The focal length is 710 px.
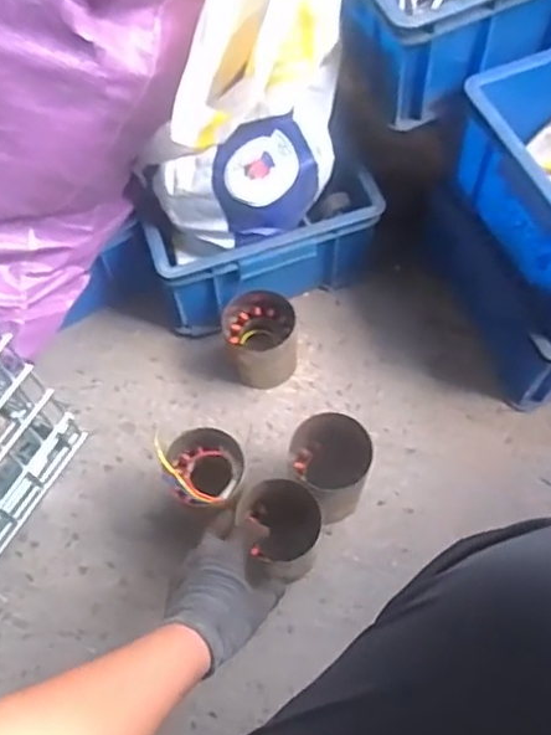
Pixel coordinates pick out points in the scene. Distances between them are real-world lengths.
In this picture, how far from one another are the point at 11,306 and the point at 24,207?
10.5cm

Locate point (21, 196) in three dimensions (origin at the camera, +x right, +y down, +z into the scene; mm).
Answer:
(-252, -168, 716)

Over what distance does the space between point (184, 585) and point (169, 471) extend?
16.7 cm

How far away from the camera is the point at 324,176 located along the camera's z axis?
89.2 cm

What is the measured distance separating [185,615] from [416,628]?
0.28 m

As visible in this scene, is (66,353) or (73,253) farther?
(66,353)

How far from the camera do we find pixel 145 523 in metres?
0.89

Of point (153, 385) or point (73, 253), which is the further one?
point (153, 385)

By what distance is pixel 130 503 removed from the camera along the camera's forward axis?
89.4cm

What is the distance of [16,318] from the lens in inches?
30.36

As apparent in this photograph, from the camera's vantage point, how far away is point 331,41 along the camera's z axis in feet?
2.55

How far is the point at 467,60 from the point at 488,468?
464 mm

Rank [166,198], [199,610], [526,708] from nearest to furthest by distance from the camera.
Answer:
[526,708]
[199,610]
[166,198]

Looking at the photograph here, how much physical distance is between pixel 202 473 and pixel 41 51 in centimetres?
46.7

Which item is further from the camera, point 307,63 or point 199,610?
point 307,63

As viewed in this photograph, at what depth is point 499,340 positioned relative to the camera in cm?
90.2

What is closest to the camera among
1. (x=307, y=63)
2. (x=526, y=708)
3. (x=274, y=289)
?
(x=526, y=708)

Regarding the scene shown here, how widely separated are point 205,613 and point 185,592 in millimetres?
39

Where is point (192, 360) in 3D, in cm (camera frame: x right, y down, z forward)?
(-11.4, -0.8, 98.1)

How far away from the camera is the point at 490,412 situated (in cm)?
93.2

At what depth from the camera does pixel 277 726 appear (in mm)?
395

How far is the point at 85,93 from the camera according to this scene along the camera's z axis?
2.140 feet

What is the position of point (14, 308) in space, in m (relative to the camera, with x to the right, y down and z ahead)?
(-0.282, -0.063, 0.770)
